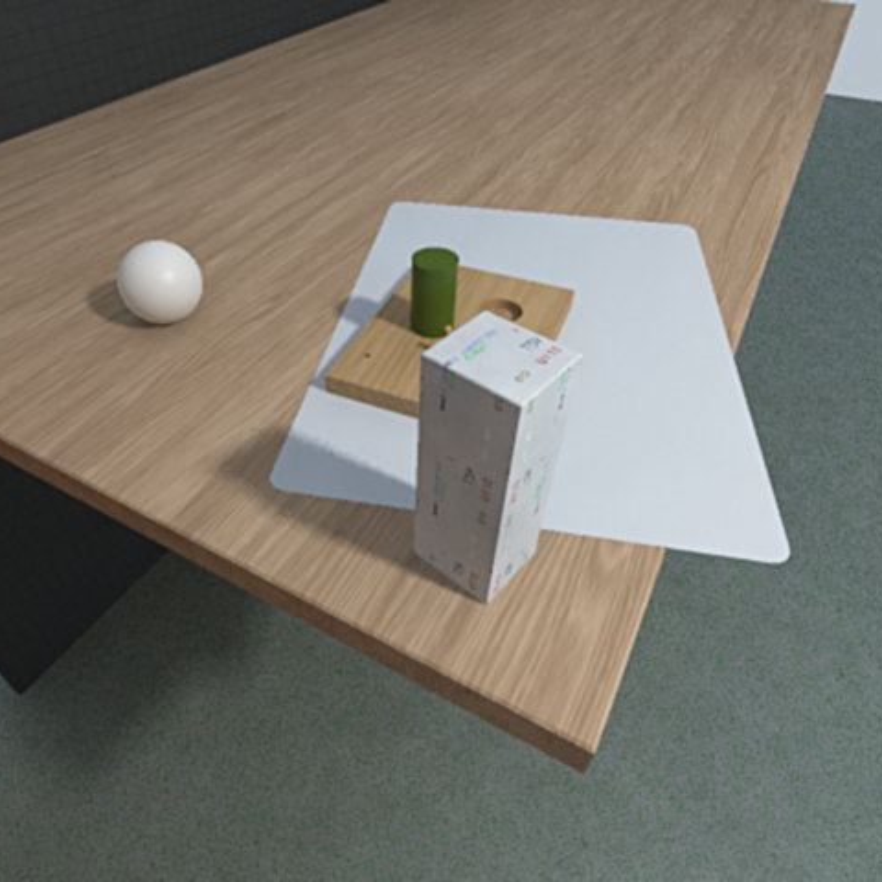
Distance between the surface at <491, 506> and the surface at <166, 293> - 0.343 m
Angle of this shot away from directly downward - 46°
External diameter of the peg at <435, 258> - 0.036 m
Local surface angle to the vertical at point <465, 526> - 0°
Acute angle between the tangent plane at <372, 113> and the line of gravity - 90°
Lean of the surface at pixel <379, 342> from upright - 90°
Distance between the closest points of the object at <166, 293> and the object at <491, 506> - 0.288 m
